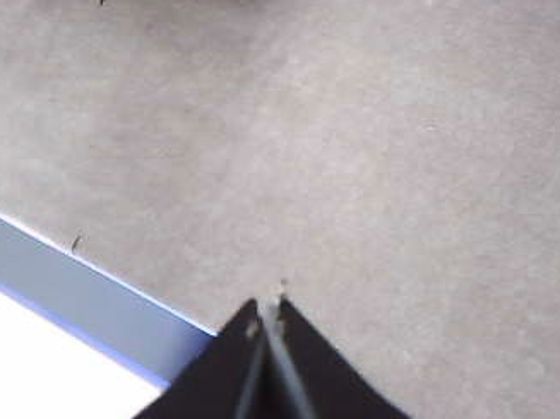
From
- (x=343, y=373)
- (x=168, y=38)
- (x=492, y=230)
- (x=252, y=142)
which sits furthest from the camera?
(x=168, y=38)

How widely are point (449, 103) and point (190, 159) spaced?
0.498ft

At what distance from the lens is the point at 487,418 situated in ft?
1.205

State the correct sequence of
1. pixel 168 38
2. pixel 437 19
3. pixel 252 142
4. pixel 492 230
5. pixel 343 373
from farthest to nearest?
pixel 168 38 → pixel 252 142 → pixel 437 19 → pixel 492 230 → pixel 343 373

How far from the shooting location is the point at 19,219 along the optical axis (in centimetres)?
49.0

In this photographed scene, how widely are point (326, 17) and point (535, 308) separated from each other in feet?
0.634

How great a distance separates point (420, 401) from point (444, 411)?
12 mm

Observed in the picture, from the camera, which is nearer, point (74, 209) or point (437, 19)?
point (437, 19)

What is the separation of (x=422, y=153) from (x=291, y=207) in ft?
0.250

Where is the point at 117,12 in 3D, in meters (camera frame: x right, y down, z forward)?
(-0.105, -0.127, 0.490)

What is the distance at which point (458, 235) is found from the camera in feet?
1.266

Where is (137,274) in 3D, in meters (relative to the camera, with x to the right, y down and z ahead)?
(-0.083, 0.038, 0.451)

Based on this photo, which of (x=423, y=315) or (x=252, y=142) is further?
(x=252, y=142)

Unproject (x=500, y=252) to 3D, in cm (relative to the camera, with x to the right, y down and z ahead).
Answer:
(10.7, 2.1, 37.7)

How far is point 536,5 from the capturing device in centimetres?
39.1

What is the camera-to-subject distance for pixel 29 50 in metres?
0.512

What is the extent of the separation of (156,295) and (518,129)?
218 mm

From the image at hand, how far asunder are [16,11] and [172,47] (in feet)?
0.431

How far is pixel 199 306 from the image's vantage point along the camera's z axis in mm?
433

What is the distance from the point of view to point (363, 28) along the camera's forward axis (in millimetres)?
424

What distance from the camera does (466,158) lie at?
39.1 cm

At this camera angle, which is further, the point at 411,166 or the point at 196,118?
the point at 196,118

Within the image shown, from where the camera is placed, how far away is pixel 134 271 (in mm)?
453
